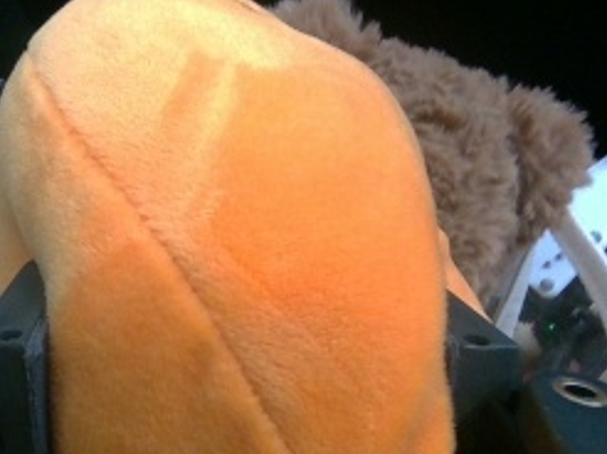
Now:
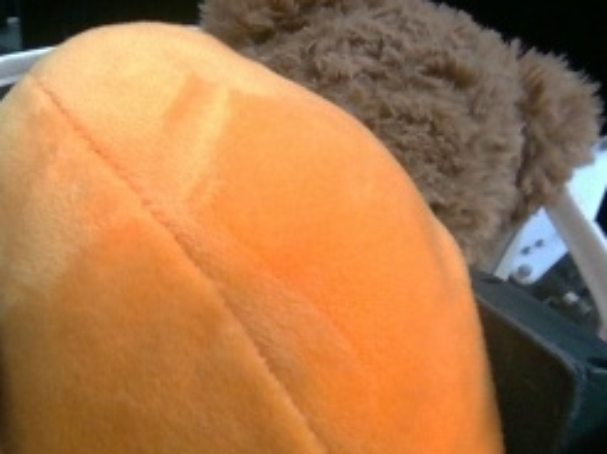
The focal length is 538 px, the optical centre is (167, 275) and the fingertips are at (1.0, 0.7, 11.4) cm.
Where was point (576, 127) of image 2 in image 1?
[569, 153]
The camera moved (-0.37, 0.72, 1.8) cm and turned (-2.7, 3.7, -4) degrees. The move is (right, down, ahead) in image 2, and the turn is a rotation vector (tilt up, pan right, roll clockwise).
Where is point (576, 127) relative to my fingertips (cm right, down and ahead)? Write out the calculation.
Same point in image 1: (569, 153)
Lens distortion: small
Without the rotation = (569, 153) rotated by (2.7, -3.7, 4) degrees = (529, 159)
Parallax in x = 529 − 576 = -47 px
Pixels from centre = 529 − 167 = 362 px
Depth = (focal length × move right − pixels from centre × move ahead) / parallax = (538 × (-0.37) − 362 × 1.8) / (-47) = (-199.06 − 651.6) / (-47) = -850.66 / (-47) = 18.1 cm
Right of the camera = (x − centre x) × depth / focal length = (576 − 167) × 18.1 / 538 = 13.8 cm
Down from the camera = (y − centre y) × depth / focal length = (127 − 275) × 18.1 / 538 = -5.0 cm
From the fingertips = (right, down, depth) − fingertips = (13.8, -5.0, 18.1) − (1.0, 0.7, 11.4) = (12.8, -5.7, 6.7) cm
Between the fingers? no
